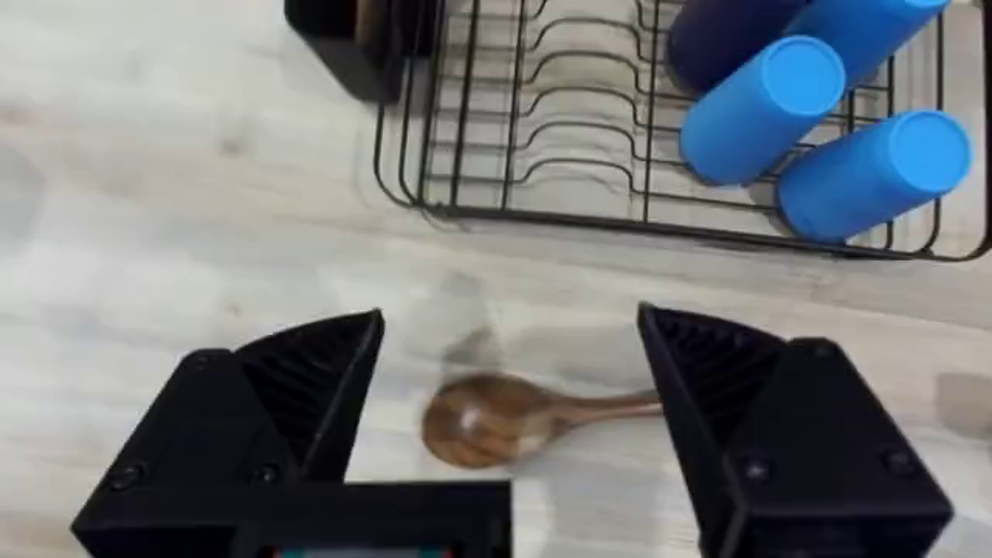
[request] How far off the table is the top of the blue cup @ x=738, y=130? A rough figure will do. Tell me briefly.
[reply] Its top is 13cm up.
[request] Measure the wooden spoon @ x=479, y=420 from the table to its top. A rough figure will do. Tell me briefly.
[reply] It's 2cm tall.
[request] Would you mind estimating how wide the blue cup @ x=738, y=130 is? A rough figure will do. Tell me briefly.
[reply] It measures about 6cm.
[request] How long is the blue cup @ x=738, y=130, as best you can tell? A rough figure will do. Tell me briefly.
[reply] 12cm, roughly.
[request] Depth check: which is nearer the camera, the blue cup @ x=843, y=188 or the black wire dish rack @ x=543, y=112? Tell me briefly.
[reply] The blue cup is the nearer one.
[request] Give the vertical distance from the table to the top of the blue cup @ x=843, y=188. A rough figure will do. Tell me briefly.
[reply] It reaches 13cm.
